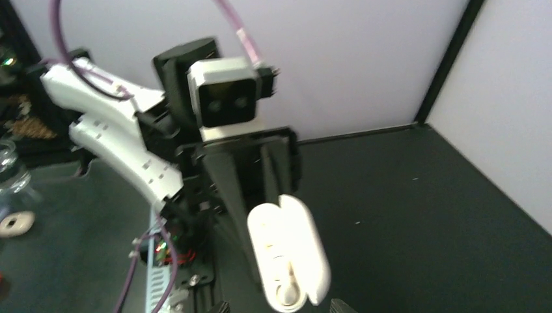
Of the surface at (266,269) and the surface at (122,139), the lower depth value goes to the surface at (266,269).
Measured in 3D, the distance from the surface at (266,269) to the surface at (462,150) is 34.6 in.
From the viewpoint of this photo, the surface at (311,141) is 32.6 in away.
In the depth comparison of the surface at (175,133) and the surface at (484,169), the closer one is the surface at (175,133).
Measured in 3D, the distance from the surface at (175,133) to the surface at (311,141) is 22.0 in.
From the lens, the surface at (462,150) is about 32.7 in away.
The surface at (223,25) lies at roughly 24.0 in from the camera.
The segment joining the surface at (122,139) and the surface at (484,169) has a length of 34.9 in.
